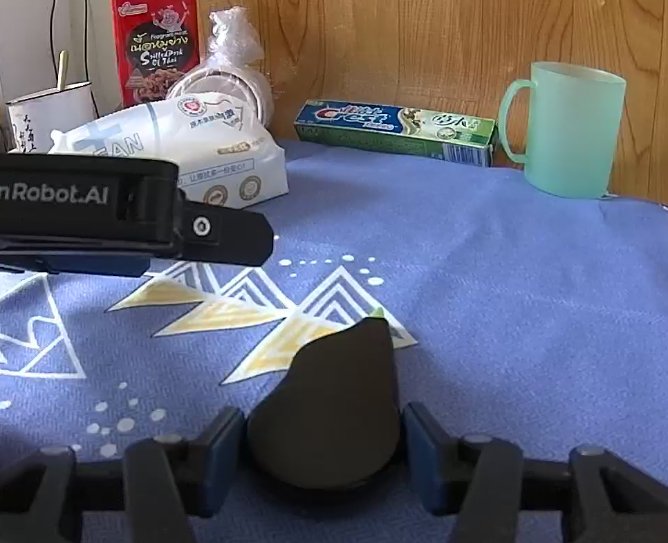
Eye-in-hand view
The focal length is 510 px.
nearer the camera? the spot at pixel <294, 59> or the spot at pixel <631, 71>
The spot at pixel <631, 71>

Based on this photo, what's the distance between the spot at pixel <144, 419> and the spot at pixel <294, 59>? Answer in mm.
Around 492 mm

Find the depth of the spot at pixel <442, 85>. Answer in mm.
Around 495 mm

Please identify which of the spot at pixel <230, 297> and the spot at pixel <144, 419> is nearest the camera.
The spot at pixel <144, 419>

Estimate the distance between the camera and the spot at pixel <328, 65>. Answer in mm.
Around 545 mm

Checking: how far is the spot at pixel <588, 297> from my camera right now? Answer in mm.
Around 229 mm

